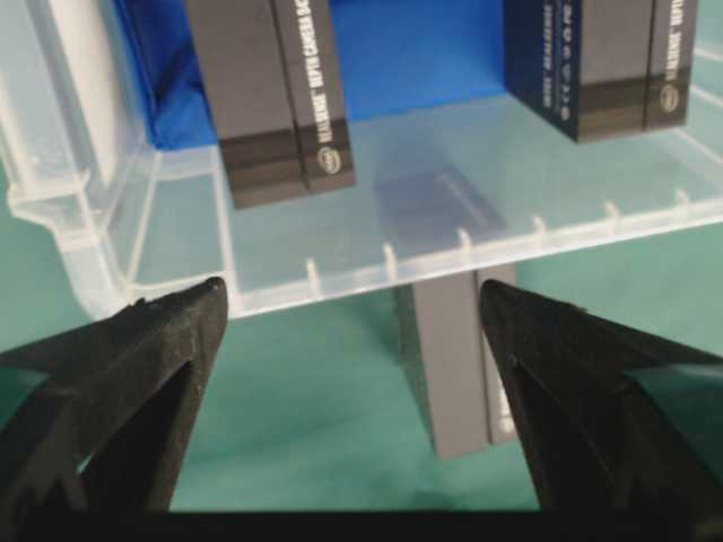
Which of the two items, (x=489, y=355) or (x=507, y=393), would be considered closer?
(x=507, y=393)

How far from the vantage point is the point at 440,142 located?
357 mm

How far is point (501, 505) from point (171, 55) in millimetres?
437

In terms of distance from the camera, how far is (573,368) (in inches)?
4.39

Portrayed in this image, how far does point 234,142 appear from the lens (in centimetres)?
28.8

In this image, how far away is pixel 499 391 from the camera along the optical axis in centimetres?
40.7

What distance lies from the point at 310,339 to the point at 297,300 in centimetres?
21.0

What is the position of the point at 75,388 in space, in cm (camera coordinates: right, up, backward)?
(-3.7, -1.7, -9.6)

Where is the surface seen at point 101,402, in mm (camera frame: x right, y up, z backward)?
(-35, -19, -101)

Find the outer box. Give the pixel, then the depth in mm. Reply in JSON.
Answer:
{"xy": [451, 363], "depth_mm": 395}

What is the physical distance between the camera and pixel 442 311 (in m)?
0.379

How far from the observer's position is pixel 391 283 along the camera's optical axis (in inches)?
10.82

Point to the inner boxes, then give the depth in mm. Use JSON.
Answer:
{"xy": [271, 103], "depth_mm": 283}

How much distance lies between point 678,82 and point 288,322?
267mm

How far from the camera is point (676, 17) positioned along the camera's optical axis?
0.296 metres

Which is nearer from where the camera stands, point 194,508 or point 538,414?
point 538,414

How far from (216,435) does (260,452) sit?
0.036 metres

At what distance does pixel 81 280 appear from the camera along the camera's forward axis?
0.253 meters

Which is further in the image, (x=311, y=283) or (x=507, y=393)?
(x=311, y=283)
